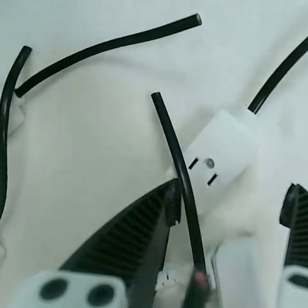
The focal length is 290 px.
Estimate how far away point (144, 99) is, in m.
0.18
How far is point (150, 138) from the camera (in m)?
0.18
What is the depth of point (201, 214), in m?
0.17
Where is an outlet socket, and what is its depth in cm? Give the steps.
Pixel: (221, 150)
Opposite edges: (195, 137), (238, 175)
Apparent size = sqrt((238 - 195)^2 + (175 - 137)^2) = 57 px
True size ≈ 3.1 cm
Depth = focal length * true size / apparent size = 290 * 3.1 / 57 = 15.8 cm
